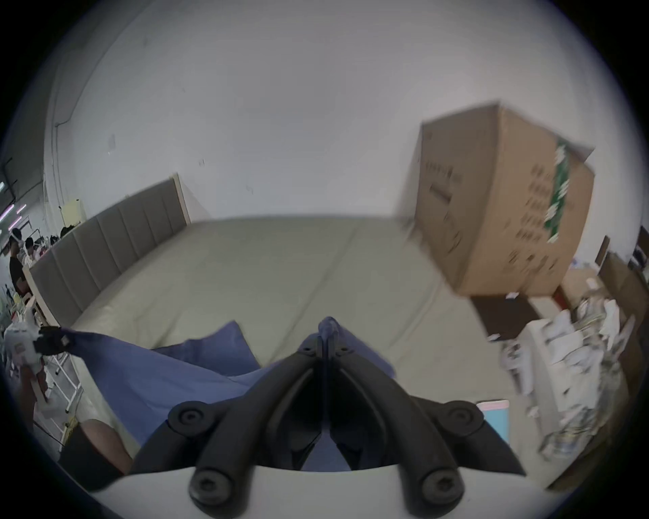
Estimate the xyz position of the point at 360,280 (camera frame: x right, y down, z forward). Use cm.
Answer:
(10.5, 6.2, 55.1)

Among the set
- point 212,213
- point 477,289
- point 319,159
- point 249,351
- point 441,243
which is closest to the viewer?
point 249,351

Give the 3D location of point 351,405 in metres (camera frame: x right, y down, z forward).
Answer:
(0.012, 0.063, 0.067)

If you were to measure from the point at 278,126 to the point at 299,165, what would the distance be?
24.7cm

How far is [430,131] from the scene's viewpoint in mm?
625

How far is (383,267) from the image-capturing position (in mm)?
602

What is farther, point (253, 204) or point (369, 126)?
point (253, 204)

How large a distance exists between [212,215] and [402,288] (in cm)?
125.1

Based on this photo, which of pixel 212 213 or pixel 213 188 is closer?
pixel 213 188

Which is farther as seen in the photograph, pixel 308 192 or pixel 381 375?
pixel 308 192

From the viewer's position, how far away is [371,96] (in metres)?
0.68

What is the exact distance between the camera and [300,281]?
564mm

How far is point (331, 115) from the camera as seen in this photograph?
76.6cm

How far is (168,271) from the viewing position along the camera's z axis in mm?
643

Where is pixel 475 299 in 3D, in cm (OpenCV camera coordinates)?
(44.3, 11.6, 44.3)

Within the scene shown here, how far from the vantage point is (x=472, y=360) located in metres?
0.30

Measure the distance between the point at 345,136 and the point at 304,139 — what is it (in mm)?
206

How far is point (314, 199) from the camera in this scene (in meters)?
1.02

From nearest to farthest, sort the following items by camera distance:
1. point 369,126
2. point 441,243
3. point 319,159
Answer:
point 441,243
point 369,126
point 319,159

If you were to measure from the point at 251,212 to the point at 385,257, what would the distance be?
85.8cm

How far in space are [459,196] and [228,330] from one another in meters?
0.73

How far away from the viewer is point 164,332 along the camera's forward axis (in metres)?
0.39

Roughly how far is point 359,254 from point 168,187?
50.41 inches
